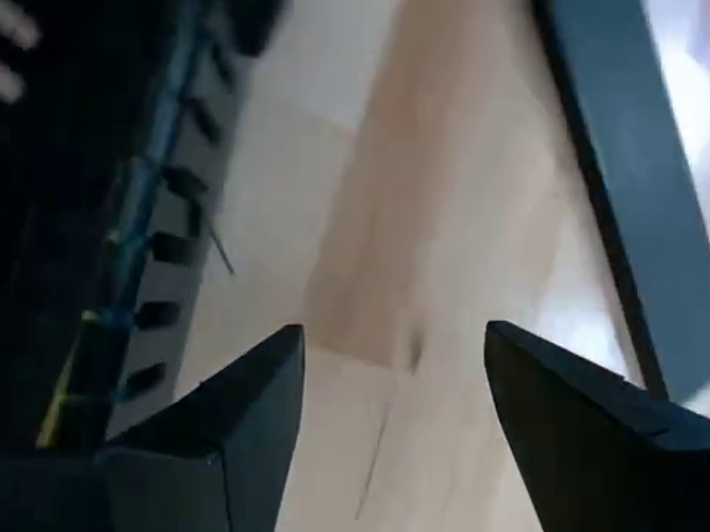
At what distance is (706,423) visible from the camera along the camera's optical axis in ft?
0.204

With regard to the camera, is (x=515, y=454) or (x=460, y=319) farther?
(x=460, y=319)

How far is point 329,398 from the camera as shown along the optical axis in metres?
0.153

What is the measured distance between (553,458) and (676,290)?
16.4cm

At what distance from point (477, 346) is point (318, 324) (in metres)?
0.060

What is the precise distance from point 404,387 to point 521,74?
0.403 ft

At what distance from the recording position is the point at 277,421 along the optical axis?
81 mm

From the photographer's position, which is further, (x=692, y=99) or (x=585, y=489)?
(x=692, y=99)

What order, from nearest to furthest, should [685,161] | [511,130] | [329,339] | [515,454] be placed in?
[515,454] → [329,339] → [511,130] → [685,161]

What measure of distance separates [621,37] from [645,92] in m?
0.024

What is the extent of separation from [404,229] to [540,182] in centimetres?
6.1

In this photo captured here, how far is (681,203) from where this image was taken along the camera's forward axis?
20.1 centimetres

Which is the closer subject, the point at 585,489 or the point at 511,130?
the point at 585,489

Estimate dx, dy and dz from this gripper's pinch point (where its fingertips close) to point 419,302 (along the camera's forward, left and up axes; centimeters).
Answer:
(5.5, -0.9, 0.6)

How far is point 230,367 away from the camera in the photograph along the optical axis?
0.080 meters

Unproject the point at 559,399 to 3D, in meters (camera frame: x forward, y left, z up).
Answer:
(0.074, -0.032, -0.021)

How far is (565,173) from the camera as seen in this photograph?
0.186 metres

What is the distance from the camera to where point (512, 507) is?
0.586ft

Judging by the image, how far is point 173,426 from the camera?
62 millimetres

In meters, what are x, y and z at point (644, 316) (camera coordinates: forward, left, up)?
(0.194, -0.119, -0.021)

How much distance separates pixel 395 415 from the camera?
161 mm

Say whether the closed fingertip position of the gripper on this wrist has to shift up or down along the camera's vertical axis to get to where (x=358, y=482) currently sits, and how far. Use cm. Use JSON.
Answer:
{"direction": "down", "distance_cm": 5.2}

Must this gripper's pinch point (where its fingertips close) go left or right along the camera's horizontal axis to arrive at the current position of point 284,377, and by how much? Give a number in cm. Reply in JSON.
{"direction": "left", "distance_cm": 2.5}

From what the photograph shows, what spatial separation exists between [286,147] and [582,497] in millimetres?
118

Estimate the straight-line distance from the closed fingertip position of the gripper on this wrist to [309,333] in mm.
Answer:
50

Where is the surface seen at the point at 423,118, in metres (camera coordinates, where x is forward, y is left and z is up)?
(0.164, -0.024, 0.050)

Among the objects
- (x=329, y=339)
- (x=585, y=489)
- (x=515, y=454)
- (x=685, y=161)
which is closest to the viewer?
(x=585, y=489)
